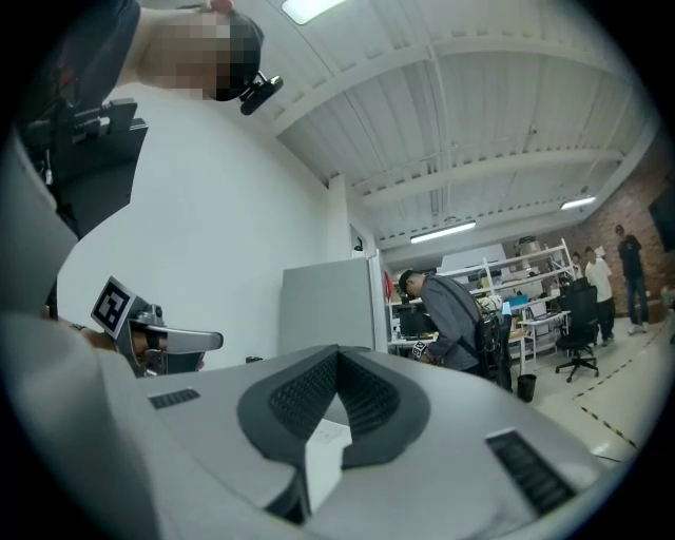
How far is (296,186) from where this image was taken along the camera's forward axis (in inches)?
53.95

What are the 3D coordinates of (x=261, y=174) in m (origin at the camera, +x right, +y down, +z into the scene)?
(-0.559, -0.687, 1.021)

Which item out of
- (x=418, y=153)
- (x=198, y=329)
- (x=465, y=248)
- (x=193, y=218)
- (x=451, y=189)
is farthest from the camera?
(x=465, y=248)

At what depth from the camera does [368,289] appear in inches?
27.87

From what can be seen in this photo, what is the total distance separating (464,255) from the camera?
3203mm

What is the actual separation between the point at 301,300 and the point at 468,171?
2439 millimetres

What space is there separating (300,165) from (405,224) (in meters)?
2.380

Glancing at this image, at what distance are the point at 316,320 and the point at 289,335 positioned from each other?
190mm

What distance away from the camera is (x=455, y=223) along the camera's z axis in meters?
2.779

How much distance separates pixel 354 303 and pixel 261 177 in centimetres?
108.4

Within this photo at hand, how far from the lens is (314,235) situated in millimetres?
1469

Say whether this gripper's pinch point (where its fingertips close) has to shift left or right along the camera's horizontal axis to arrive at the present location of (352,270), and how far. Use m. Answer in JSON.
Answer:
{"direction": "right", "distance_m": 0.085}

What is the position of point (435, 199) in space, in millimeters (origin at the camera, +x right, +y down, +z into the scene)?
(1637, -1121, 2293)

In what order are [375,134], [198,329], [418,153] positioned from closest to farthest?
1. [198,329]
2. [375,134]
3. [418,153]

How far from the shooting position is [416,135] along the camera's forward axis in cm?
132.7

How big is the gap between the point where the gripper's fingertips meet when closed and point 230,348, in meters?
0.813

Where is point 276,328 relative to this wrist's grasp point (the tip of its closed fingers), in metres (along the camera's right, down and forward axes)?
(-0.358, 0.323, 0.802)

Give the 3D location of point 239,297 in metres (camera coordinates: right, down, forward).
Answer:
(-0.507, 0.162, 0.757)

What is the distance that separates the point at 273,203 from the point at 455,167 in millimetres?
2273

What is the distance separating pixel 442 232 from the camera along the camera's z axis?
7.960 ft

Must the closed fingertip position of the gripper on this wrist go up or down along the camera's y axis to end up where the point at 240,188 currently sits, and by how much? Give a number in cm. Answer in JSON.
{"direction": "up", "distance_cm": 55.5}

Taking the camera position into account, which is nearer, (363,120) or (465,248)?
(363,120)

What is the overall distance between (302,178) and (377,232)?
227.7 cm

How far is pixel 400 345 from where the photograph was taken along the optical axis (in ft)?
7.818

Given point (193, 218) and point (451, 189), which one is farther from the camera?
point (451, 189)

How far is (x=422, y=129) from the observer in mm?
1245

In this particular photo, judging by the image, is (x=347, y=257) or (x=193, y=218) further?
(x=347, y=257)
